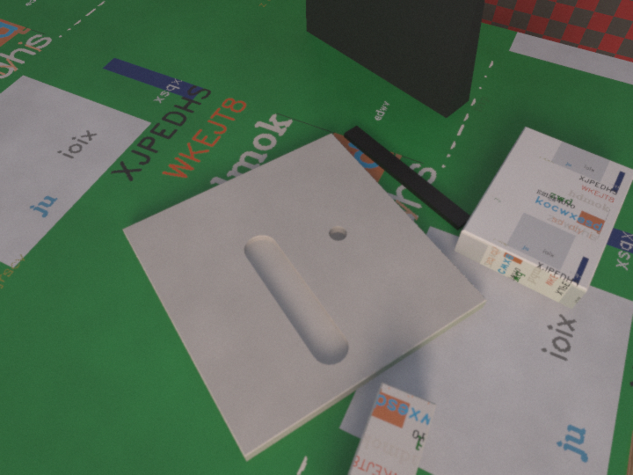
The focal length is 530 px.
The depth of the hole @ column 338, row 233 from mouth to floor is 0.6 centimeters.
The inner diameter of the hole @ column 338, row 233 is 1.0 centimeters.
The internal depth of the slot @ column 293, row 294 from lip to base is 0.4 centimeters.
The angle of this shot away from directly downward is 35°.
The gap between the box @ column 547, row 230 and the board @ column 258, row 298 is 1.0 centimeters.
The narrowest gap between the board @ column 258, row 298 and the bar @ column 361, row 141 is 0.9 centimeters.
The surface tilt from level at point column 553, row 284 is 90°.
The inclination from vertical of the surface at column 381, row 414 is 90°.
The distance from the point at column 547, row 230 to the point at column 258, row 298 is 15.2 centimeters.
